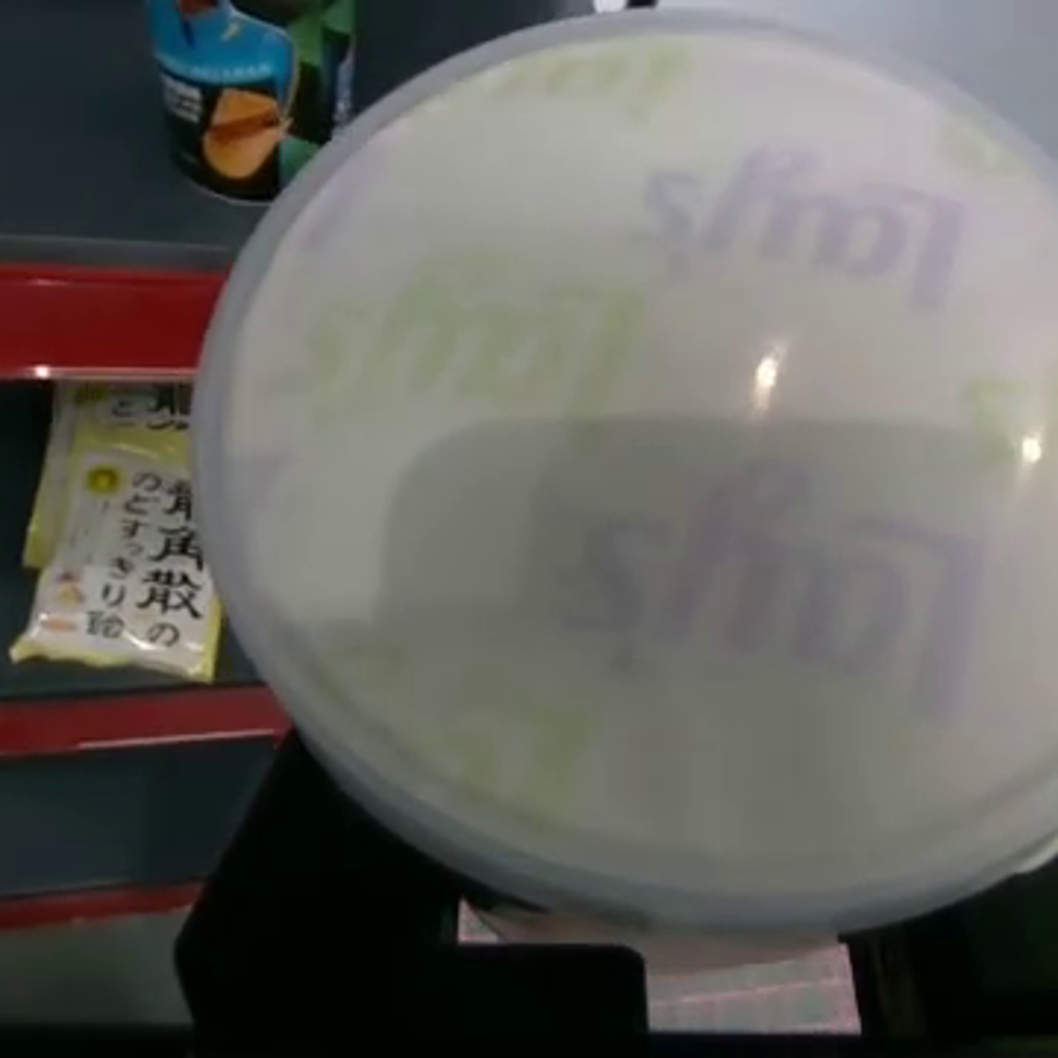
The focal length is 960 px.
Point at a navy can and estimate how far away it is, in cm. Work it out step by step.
Position in the image: (251, 54)
Opposite edges: (163, 99), (348, 99)
Size in the image = 348 - 163 = 185 px
True size ≈ 5.9 cm
Distance from the camera = focal length * true size / size in the image = 960 * 5.9 / 185 = 30.6 cm
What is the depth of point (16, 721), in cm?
65.5
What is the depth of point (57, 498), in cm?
69.7
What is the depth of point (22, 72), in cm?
35.2
